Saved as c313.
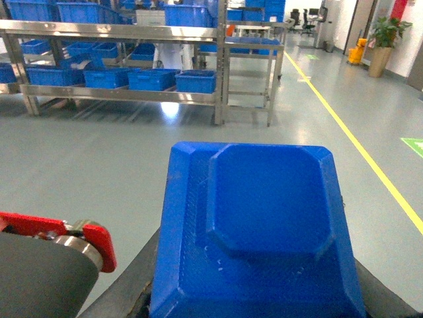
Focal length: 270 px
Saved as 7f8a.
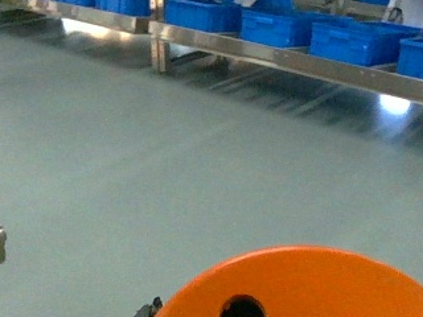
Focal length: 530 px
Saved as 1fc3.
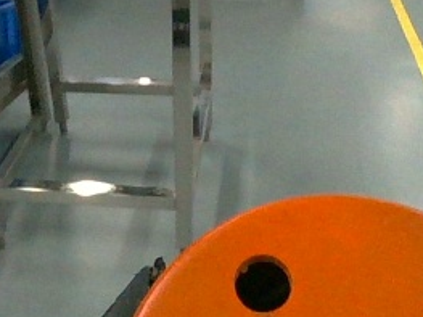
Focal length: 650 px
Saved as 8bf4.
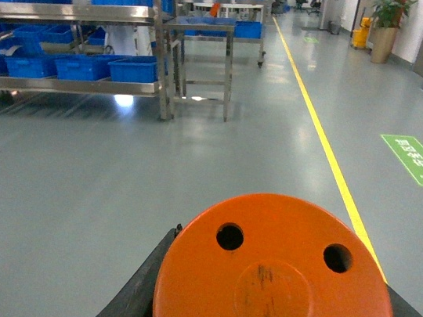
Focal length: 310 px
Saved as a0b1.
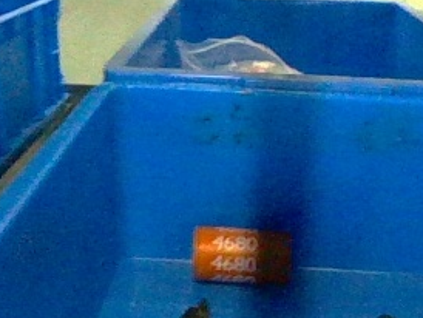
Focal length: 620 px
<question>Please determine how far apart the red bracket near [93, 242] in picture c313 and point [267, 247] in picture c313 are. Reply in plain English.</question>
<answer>That's roughly 40.5 cm.</answer>
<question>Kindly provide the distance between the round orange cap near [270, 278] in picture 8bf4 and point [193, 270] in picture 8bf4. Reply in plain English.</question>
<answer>Around 1.6 cm.</answer>
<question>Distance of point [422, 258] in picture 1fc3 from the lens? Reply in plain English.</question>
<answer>6.8 cm, roughly.</answer>
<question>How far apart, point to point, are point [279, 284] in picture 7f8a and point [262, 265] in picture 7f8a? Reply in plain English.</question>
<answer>They're about 0.3 cm apart.</answer>
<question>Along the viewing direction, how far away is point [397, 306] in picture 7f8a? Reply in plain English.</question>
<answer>The camera is 6.5 cm from point [397, 306] in picture 7f8a.</answer>
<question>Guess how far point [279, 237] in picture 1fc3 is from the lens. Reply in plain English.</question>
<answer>It's roughly 6.9 cm from the lens.</answer>
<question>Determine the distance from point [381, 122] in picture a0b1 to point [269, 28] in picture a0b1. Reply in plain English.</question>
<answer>47.7 cm or so.</answer>
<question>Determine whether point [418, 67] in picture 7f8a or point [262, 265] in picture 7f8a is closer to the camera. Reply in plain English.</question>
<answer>The closer one is point [262, 265] in picture 7f8a.</answer>
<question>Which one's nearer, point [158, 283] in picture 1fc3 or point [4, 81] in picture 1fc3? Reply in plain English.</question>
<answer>point [158, 283] in picture 1fc3</answer>
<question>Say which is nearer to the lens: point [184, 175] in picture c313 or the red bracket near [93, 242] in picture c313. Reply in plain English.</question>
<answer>Point [184, 175] in picture c313, it seems.</answer>
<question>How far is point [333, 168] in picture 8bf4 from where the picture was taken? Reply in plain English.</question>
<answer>It's roughly 209.9 cm from the lens.</answer>
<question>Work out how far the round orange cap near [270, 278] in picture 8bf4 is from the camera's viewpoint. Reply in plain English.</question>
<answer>Close to 6.4 cm.</answer>
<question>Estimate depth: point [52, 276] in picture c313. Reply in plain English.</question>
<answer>I'd say 33.1 cm.</answer>
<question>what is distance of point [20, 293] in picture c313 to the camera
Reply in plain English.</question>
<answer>It's about 30.2 cm away.</answer>
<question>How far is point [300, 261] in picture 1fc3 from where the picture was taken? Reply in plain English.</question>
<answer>Looks like 6.8 cm.</answer>
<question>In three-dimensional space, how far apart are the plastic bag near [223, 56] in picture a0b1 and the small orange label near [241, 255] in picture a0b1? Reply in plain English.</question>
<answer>The distance is about 32.3 cm.</answer>
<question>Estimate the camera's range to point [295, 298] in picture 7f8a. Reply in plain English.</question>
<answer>About 6.5 cm.</answer>
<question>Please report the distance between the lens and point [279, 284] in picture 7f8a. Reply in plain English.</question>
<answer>6.5 cm.</answer>
